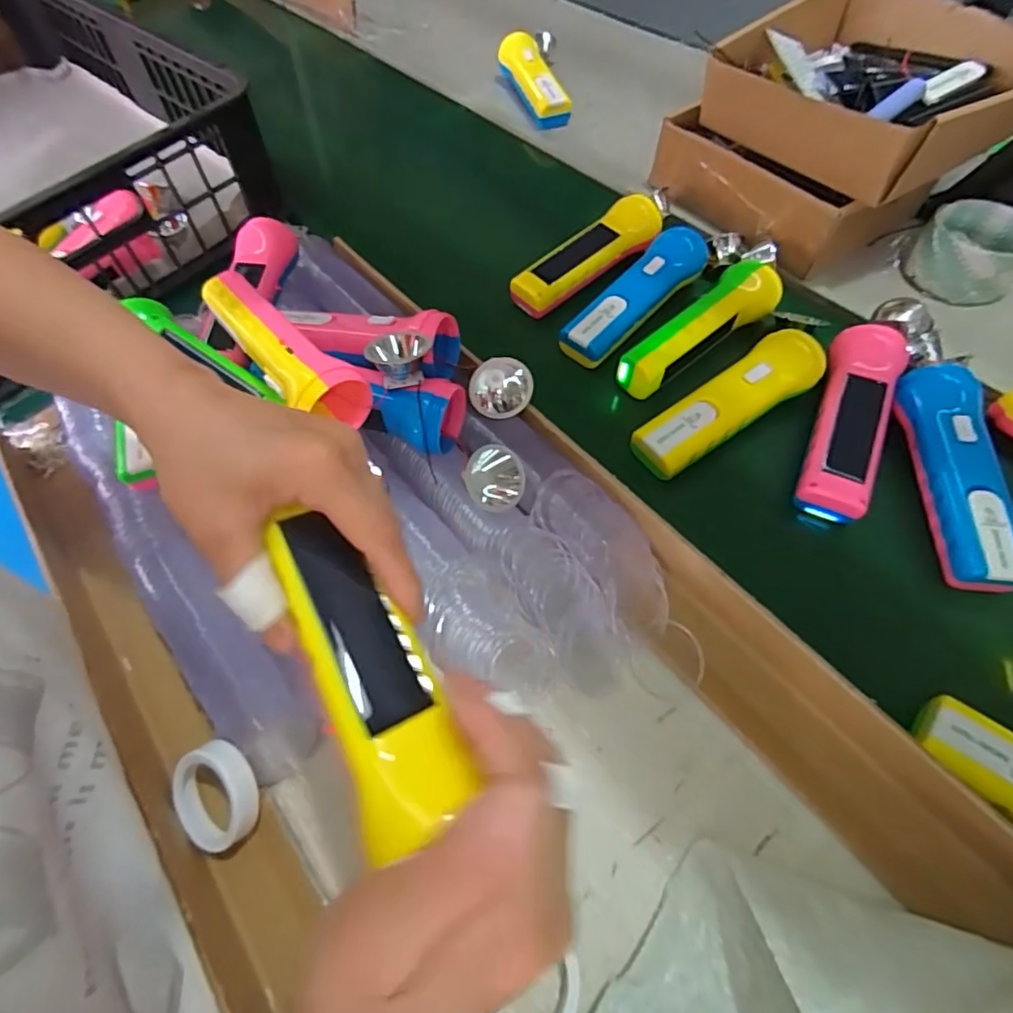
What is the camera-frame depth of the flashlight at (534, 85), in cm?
73.0
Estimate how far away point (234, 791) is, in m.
0.32
